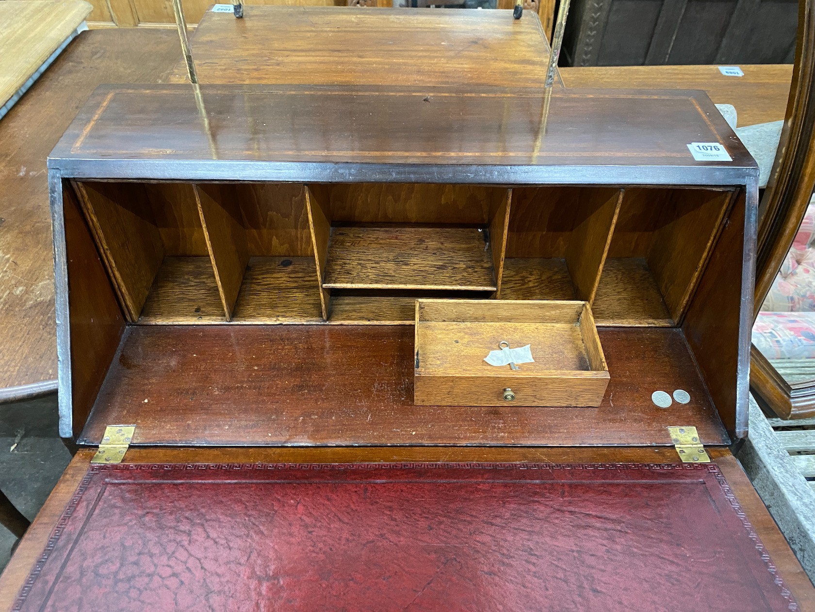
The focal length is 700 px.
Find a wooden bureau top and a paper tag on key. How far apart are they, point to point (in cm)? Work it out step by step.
Wooden bureau top: pixel (401, 134), depth ≈ 73.8 cm
Paper tag on key: pixel (510, 356), depth ≈ 77.6 cm
Gap across the image ≈ 26.5 cm
Depth gap = 77.6 − 73.8 = 3.8 cm
Distance = √(gap across the image² + depth gap²) = √(26.5² + 3.8²) = 26.8 cm
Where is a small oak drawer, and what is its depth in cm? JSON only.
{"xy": [508, 329], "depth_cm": 80.9}
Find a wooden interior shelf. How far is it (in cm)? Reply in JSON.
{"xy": [398, 250], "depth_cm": 86.3}
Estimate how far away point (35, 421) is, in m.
1.238
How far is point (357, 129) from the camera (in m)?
0.744
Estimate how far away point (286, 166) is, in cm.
69.0
